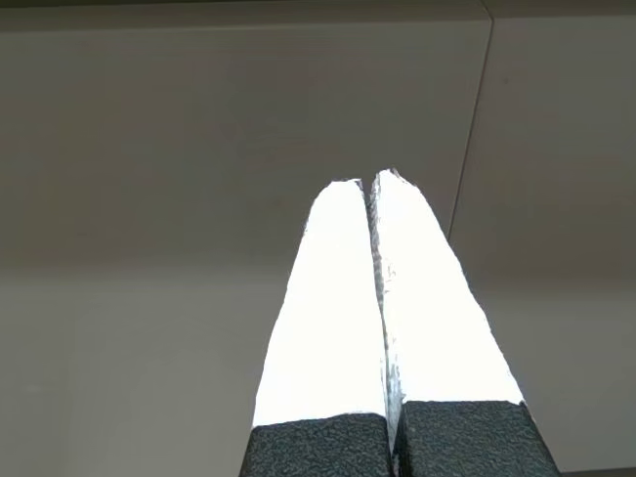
Operator: Tell which is farther away: point [573, 41] or point [19, 373].
Robot: point [19, 373]
Operator: From the camera, how far is point [532, 7] (cm)?
Robot: around 20 cm
Operator: Is point [54, 437] less than 52 cm away from where the picture was taken? Reply YES or NO.
Robot: YES
Operator: Is point [111, 436] nearer the camera than point [530, 96] is? Reply YES or NO.
Robot: NO
Operator: How far is point [54, 437] located from point [19, 373] (cm)?
Robot: around 6 cm
Operator: From where this photo was taken, how far away is point [573, 19] (cm)?
Robot: around 20 cm
Operator: how far between point [111, 436] and point [532, 7]
Answer in cm.
Robot: around 31 cm
